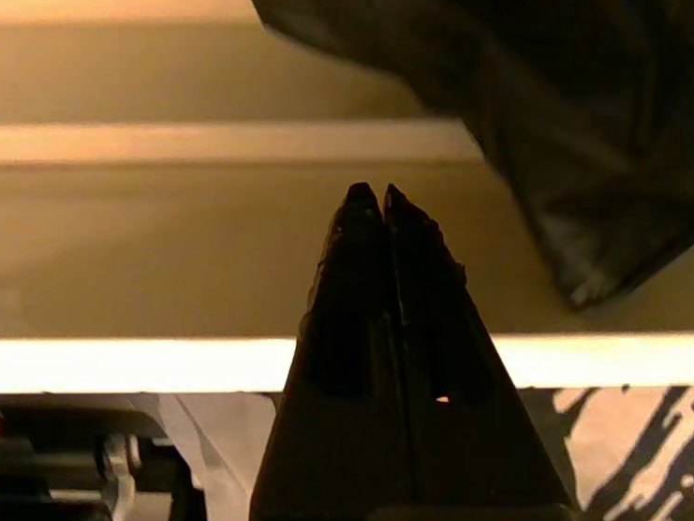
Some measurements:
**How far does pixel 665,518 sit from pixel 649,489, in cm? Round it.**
Around 11 cm.

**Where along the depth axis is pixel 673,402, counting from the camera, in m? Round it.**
It's roughly 0.95 m from the lens.

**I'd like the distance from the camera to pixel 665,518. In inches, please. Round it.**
Pixel 665,518 sits about 46 in away.

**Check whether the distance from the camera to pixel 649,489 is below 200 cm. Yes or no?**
yes

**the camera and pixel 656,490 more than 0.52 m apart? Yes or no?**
yes

